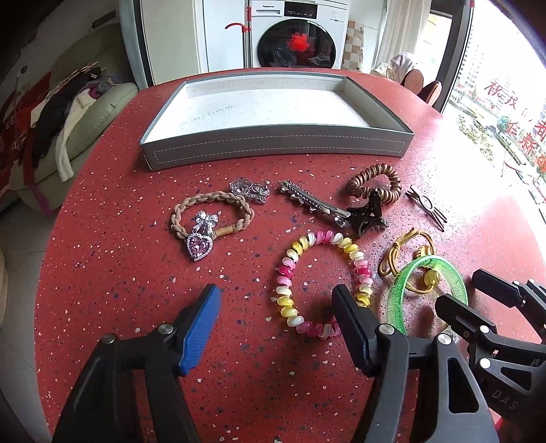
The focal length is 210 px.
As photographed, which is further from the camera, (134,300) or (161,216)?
(161,216)

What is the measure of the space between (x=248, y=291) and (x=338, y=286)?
55mm

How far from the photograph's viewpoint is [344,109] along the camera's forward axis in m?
0.27

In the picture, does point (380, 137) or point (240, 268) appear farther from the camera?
point (380, 137)

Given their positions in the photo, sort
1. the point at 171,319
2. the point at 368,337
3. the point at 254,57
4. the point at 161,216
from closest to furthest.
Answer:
the point at 368,337 < the point at 171,319 < the point at 161,216 < the point at 254,57

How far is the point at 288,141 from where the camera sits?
18.4 cm

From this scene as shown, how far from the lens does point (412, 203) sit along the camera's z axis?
0.568ft

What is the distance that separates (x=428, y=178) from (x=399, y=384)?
0.786ft

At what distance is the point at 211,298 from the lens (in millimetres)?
101

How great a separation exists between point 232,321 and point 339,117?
276 mm

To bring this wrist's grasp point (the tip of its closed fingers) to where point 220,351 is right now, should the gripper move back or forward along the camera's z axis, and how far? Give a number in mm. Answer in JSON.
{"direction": "back", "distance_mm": 24}

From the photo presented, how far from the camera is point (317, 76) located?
0.961ft

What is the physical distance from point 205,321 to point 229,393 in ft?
0.16

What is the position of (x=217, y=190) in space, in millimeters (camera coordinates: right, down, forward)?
(-50, -36, 173)

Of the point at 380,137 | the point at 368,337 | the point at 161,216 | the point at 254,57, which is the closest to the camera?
the point at 368,337

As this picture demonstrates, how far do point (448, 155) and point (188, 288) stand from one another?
1.285ft

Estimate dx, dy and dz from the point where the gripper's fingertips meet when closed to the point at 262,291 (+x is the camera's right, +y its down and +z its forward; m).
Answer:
(-0.008, 0.002, -0.003)

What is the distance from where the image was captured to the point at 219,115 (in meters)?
0.24

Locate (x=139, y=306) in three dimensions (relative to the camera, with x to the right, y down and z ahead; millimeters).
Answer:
(-94, 51, 117)

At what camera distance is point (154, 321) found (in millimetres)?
113

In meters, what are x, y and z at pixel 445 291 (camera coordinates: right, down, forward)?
(0.139, 0.048, 0.125)

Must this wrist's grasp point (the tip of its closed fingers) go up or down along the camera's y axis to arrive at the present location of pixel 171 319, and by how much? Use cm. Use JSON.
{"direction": "down", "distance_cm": 2.0}

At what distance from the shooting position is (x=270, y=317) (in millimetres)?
119

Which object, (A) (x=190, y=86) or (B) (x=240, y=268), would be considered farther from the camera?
(A) (x=190, y=86)

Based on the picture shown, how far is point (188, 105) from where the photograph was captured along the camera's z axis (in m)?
0.27

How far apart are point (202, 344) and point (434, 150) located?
36.9 cm

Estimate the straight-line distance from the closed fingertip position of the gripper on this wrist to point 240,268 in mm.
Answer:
26
